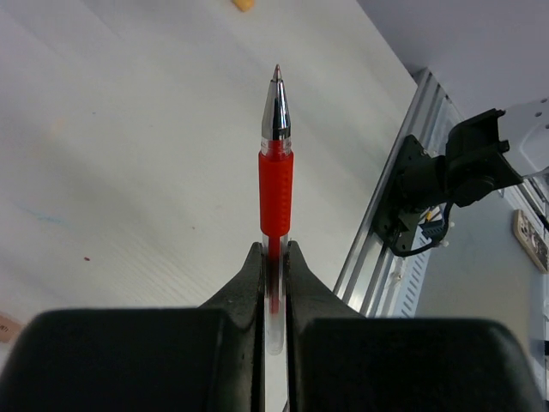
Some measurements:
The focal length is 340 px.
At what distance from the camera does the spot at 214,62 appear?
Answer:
34.3 centimeters
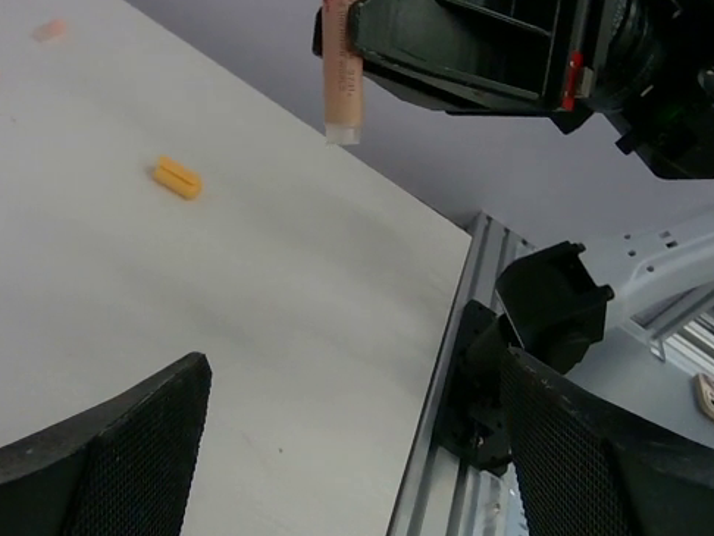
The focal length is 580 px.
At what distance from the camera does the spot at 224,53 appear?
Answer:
77.8 centimeters
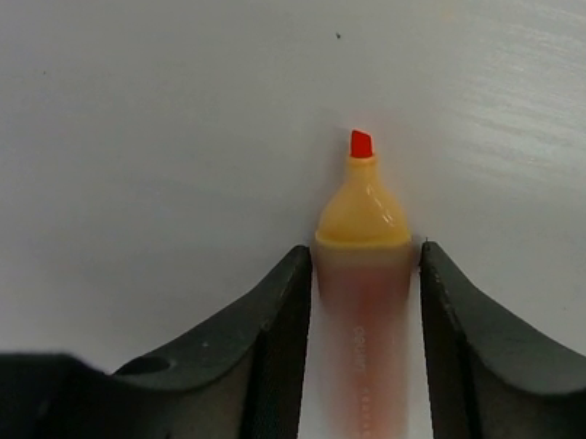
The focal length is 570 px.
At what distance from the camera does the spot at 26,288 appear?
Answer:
16.9 centimeters
